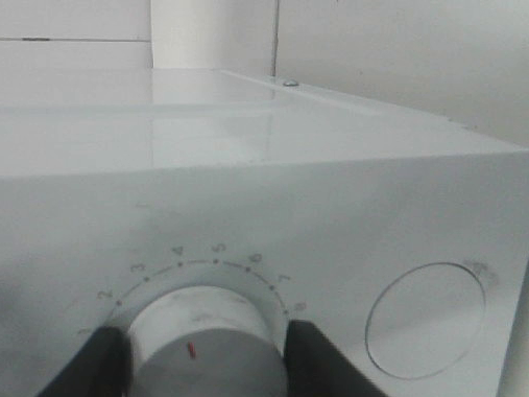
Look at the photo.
The sideways correction needed to align the end effector with the round button is 6 centimeters to the right.
The along-axis distance from the fingertips to the round button works out to 2 centimeters.
